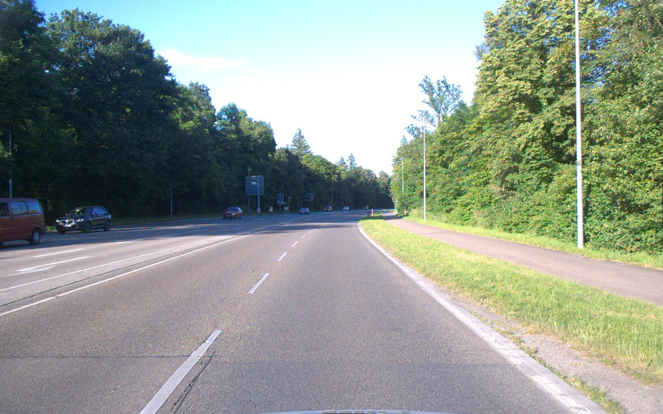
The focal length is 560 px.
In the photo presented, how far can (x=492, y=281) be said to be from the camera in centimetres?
1159

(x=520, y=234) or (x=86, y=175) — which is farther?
(x=86, y=175)

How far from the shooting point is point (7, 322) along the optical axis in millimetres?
7207

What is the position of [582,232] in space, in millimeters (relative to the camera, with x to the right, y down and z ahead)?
(7864, 870, 17891)

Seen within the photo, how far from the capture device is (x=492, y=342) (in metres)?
6.63

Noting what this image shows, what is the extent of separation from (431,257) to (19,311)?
39.4 feet

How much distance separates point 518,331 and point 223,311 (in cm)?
410

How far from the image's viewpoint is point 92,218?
36.3 metres

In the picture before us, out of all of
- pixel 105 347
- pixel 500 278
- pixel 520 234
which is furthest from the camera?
pixel 520 234

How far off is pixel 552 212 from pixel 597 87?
30.9 ft

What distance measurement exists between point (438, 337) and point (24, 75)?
1403 inches

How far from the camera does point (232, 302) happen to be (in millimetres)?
8824

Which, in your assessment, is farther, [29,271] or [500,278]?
[29,271]

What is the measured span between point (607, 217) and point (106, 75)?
42269 millimetres

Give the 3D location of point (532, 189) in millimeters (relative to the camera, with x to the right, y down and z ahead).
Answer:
(9291, -654, 26471)

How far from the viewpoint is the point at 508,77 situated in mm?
28235

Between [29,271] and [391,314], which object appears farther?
[29,271]

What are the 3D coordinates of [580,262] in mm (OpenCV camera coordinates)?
(6606, 1522, 15109)

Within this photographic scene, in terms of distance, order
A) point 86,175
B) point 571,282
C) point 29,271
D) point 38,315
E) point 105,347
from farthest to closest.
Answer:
point 86,175
point 29,271
point 571,282
point 38,315
point 105,347

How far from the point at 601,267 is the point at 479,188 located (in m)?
25.2

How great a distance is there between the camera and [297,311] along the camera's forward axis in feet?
27.0

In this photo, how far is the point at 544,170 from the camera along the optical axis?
87.3ft

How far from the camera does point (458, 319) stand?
7821mm
